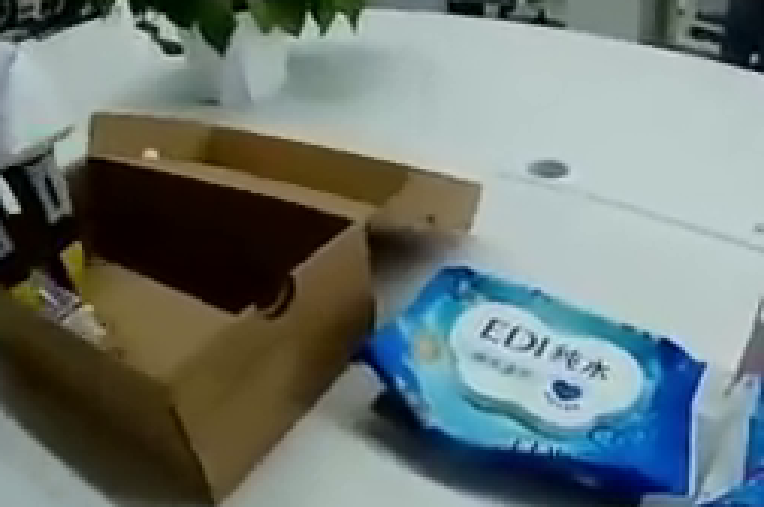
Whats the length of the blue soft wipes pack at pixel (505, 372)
7 in

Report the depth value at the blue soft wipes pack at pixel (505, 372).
13 in

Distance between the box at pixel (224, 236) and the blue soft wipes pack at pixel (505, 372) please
9 in

